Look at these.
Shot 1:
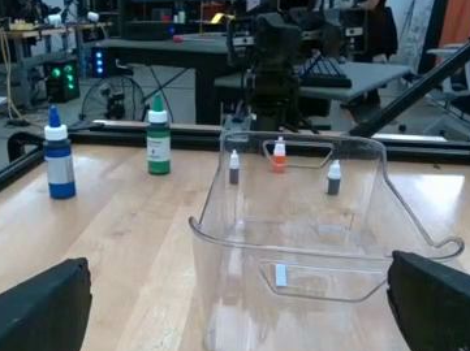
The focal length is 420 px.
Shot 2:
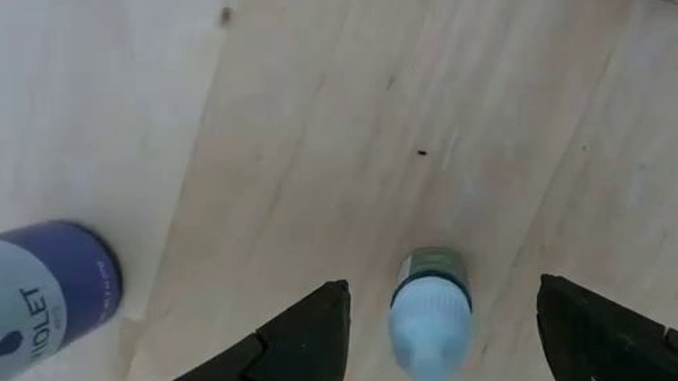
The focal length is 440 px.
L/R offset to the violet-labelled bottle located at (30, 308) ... Left by 0.094 m
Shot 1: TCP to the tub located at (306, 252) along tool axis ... 0.123 m
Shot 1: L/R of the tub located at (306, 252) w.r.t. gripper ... Right
